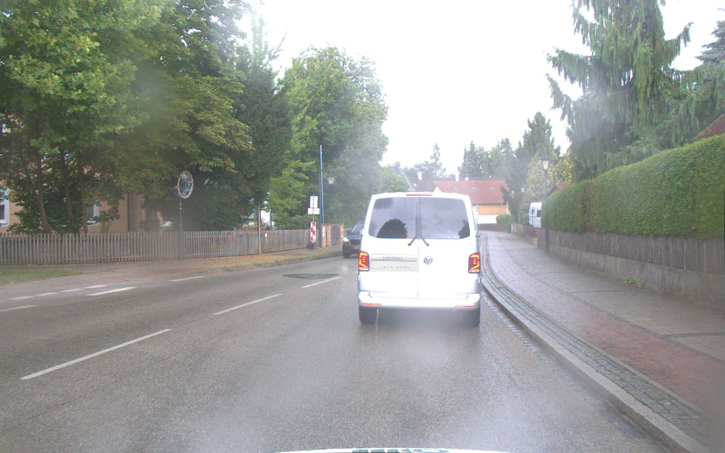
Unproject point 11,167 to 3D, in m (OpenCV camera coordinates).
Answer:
(-10.98, -1.63, 18.73)

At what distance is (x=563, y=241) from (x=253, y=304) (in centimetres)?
1509

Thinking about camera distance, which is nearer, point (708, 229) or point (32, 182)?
point (708, 229)

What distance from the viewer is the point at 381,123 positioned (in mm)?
53980

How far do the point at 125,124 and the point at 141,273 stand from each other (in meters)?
5.03

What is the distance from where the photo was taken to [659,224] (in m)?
12.1

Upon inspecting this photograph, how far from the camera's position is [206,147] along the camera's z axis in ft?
74.8

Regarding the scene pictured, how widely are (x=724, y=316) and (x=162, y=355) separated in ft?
25.0

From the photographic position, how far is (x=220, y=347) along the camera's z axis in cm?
759

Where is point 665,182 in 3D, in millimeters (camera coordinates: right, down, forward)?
(5708, -740, 11699)

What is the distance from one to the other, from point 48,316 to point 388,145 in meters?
45.6

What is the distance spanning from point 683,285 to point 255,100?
17.0 meters

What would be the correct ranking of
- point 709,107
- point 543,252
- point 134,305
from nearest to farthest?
point 134,305 < point 709,107 < point 543,252

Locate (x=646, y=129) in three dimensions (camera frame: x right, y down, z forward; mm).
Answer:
(8167, -2614, 17926)

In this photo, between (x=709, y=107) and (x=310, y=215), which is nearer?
(x=709, y=107)

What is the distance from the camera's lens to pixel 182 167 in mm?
23186

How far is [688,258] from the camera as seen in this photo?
11002 mm

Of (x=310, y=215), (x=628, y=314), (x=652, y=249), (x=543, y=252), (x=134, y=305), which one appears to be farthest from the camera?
(x=310, y=215)

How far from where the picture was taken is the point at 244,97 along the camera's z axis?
23.5m

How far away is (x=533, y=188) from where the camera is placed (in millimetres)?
54062

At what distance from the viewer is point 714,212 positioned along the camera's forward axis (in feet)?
32.7

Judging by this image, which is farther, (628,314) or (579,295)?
(579,295)

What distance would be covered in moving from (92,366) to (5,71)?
11.5 m
